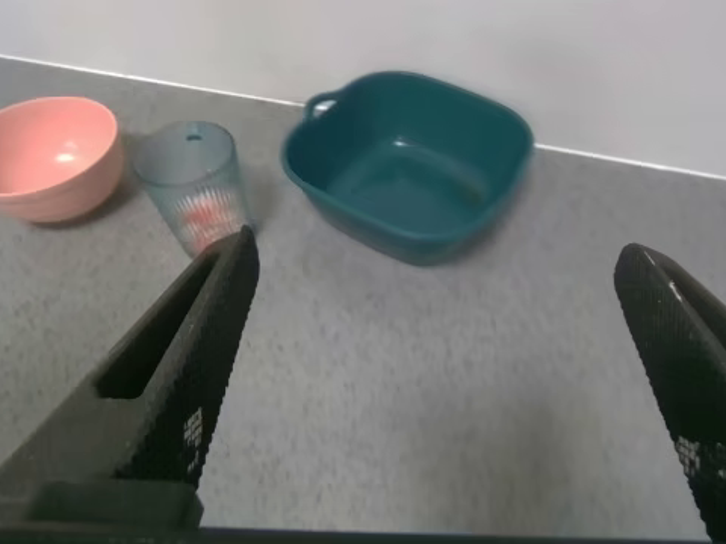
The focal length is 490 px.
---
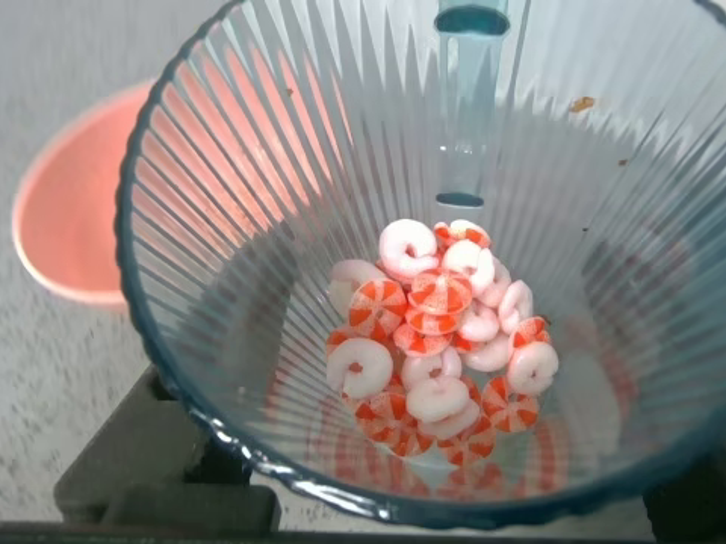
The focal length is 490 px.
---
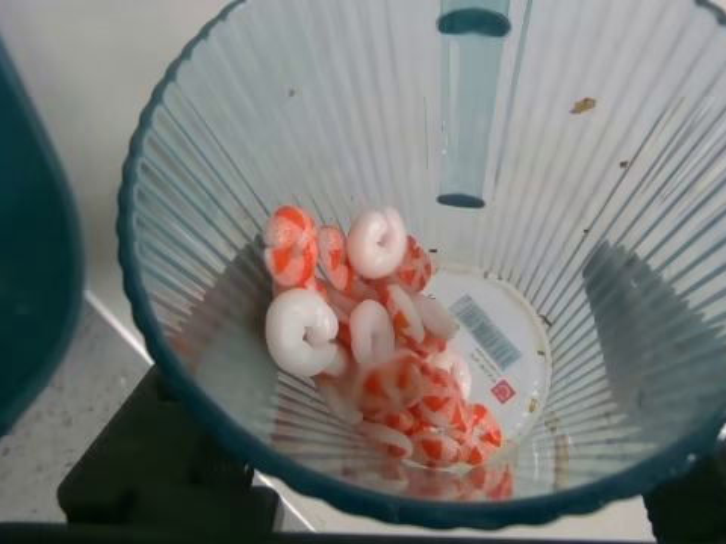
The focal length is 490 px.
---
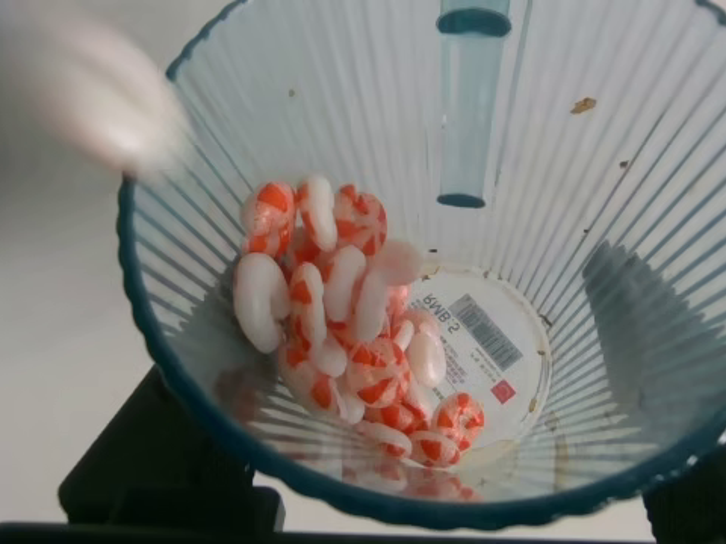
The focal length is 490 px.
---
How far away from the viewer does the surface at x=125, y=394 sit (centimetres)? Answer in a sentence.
By my estimate, the surface at x=125, y=394 is 30.0 centimetres from the camera.

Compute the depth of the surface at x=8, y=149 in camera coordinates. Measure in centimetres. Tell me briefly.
The depth at the surface at x=8, y=149 is 21.7 centimetres.

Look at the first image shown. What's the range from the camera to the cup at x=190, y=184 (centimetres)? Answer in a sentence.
The cup at x=190, y=184 appears at a camera distance of 40.2 centimetres.

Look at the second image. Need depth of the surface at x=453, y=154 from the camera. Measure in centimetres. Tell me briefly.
The depth at the surface at x=453, y=154 is 14.1 centimetres.

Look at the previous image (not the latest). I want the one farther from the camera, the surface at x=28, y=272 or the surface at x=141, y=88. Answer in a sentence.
Of the surface at x=28, y=272 and the surface at x=141, y=88, the one with the larger depth is the surface at x=141, y=88.

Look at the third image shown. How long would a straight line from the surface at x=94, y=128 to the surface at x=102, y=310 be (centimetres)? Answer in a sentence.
The real-world distance between the surface at x=94, y=128 and the surface at x=102, y=310 is approximately 11.9 centimetres.

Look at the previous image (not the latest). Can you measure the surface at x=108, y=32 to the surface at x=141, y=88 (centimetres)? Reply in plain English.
Straight-line distance, the surface at x=108, y=32 to the surface at x=141, y=88: 2.4 centimetres.

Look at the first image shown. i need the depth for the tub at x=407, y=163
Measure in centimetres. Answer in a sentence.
The photo places the tub at x=407, y=163 at a depth of 55.7 centimetres.

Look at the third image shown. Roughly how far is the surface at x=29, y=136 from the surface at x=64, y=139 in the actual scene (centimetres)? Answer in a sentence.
The surface at x=29, y=136 and the surface at x=64, y=139 are 7.3 centimetres apart.

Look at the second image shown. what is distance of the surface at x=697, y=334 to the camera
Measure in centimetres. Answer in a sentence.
The distance between the lens and the surface at x=697, y=334 is 8.5 centimetres.

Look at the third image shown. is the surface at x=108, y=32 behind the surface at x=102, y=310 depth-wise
no

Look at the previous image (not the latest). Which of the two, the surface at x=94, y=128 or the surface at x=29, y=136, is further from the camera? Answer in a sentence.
As for the surface at x=94, y=128 and the surface at x=29, y=136, the farther away is the surface at x=94, y=128.

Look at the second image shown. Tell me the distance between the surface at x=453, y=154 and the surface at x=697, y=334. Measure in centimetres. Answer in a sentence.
A string stretched from the surface at x=453, y=154 to the surface at x=697, y=334 would measure 8.0 centimetres.

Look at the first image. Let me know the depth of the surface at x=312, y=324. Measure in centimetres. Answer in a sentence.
From the lens, the surface at x=312, y=324 is about 44.1 centimetres away.

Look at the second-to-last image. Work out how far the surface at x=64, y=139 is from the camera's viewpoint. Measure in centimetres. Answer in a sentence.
The range from the camera to the surface at x=64, y=139 is 23.6 centimetres.

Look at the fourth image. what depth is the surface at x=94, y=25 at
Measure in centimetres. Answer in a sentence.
Relative to the camera, the surface at x=94, y=25 sits at a depth of 19.6 centimetres.

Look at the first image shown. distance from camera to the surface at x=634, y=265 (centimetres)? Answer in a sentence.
From the lens, the surface at x=634, y=265 is about 11.2 centimetres away.

